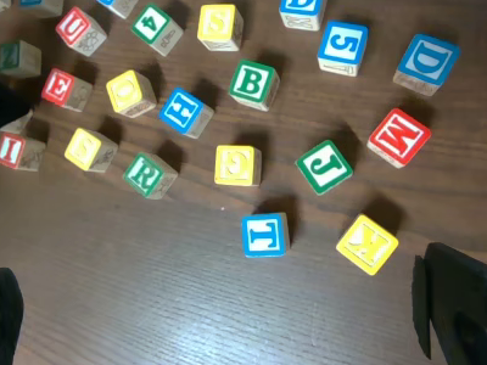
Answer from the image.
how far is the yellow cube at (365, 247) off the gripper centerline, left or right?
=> Right 10.7 centimeters.
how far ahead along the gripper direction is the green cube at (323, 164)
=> Approx. 18.0 centimeters.
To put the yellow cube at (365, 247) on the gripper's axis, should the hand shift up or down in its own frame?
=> Down.
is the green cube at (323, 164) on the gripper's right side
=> Yes.
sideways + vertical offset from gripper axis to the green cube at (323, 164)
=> Right 8.2 centimeters and down 6.0 centimeters.
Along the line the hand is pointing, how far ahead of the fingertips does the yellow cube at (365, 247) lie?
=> Approx. 14.3 centimeters.
